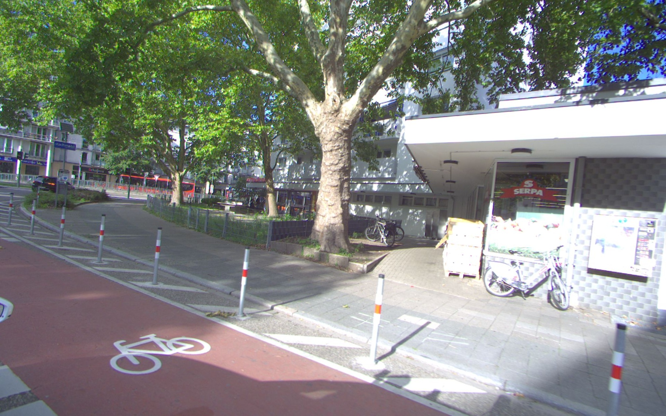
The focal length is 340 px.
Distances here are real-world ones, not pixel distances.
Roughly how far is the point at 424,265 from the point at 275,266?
14.0ft

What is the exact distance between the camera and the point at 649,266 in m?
6.73

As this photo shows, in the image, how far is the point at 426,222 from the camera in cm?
2210

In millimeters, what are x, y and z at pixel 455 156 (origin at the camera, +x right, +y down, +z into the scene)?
(2902, -1411, 8199)

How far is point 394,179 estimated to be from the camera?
24749mm

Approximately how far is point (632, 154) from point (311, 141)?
21.7m

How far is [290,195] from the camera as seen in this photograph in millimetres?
36708

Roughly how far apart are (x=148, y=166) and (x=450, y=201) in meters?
64.1

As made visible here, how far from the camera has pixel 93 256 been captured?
7.42 meters

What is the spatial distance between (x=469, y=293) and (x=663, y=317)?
3.29m

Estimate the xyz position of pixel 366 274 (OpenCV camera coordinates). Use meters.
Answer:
(0.77, 1.31, 8.15)

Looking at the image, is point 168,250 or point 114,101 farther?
point 114,101

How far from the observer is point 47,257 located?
22.1ft

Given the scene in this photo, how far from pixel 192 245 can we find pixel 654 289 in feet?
34.9

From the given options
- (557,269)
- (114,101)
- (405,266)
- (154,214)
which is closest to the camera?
(557,269)

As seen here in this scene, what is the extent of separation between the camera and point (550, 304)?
6.95 meters

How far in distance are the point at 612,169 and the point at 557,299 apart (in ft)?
8.88

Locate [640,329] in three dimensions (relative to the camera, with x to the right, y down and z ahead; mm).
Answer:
(5308, 1871, 5933)

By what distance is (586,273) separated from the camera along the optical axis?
6.97m

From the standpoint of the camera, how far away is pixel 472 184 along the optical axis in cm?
1363

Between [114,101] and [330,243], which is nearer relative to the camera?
[330,243]

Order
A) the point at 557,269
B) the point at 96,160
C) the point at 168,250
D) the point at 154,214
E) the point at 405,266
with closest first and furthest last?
the point at 557,269, the point at 168,250, the point at 405,266, the point at 154,214, the point at 96,160

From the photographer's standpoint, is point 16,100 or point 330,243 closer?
point 330,243
